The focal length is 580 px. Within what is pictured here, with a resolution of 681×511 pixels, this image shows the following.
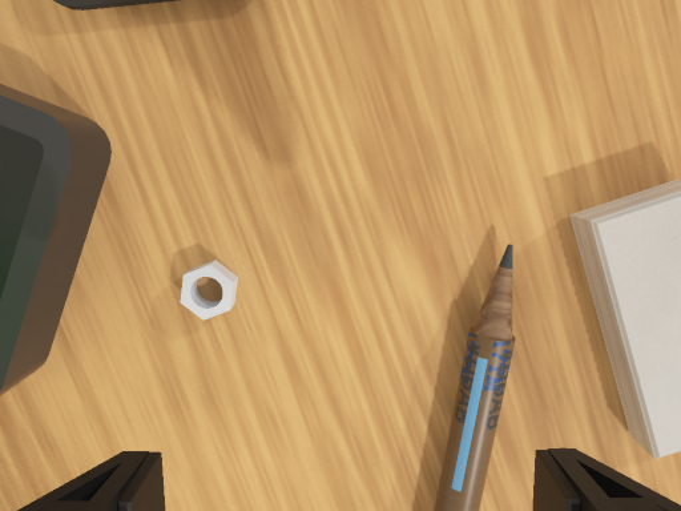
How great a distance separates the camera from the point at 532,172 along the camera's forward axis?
188 millimetres

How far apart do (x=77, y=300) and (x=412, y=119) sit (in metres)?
0.13

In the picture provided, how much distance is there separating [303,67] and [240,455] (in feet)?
0.44

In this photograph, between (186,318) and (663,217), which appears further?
(186,318)

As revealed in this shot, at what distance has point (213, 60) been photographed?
18.2 centimetres

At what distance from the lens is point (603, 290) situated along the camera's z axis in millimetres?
181

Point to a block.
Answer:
(640, 305)

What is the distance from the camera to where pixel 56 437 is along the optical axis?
0.20 metres

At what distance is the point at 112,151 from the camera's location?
187 mm

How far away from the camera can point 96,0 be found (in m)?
0.17

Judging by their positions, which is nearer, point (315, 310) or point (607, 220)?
point (607, 220)

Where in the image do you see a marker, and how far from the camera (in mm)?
(479, 397), 186 mm

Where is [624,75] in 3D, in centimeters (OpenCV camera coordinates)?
(8.9, -5.6, 18.2)

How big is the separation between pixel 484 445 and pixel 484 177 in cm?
8.6

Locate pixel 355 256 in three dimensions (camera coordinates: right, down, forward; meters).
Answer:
(0.005, 0.000, 0.193)

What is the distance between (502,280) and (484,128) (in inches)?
1.90

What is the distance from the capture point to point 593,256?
17.9 centimetres

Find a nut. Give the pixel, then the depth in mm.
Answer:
(201, 304), 190 mm

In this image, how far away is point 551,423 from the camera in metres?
0.20
